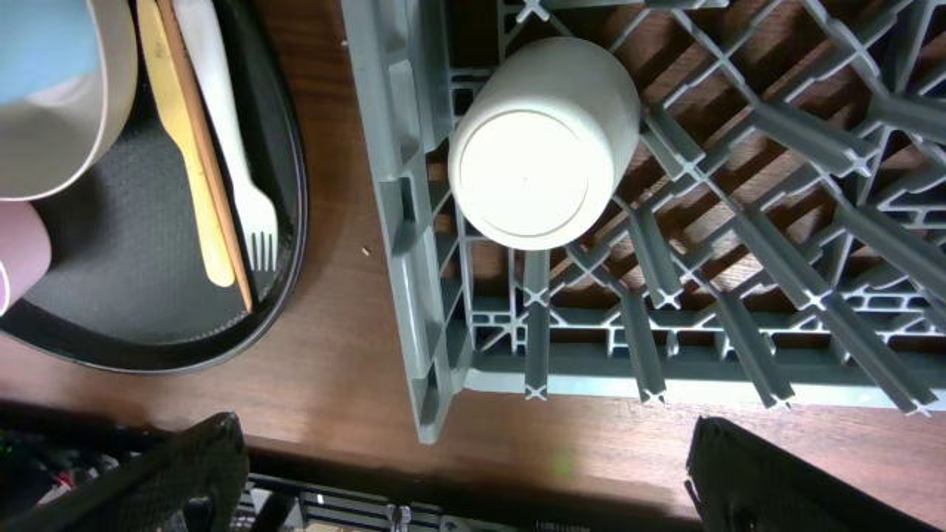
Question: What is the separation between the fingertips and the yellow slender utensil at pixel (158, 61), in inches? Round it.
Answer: 11

